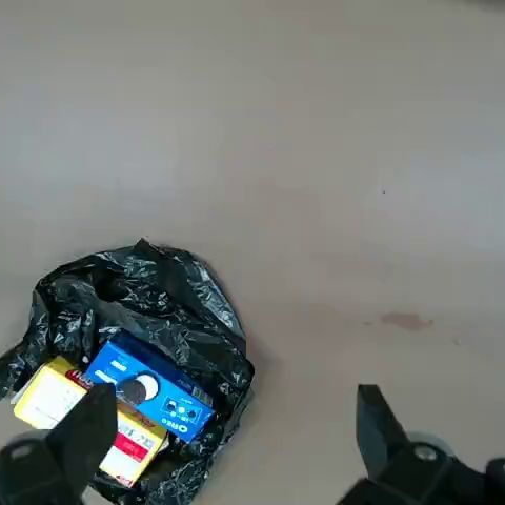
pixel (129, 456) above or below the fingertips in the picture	below
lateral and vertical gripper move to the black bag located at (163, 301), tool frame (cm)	left by 11.8 and down by 4.7
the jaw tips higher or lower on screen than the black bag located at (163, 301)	lower
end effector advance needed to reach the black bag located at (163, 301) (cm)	34.7
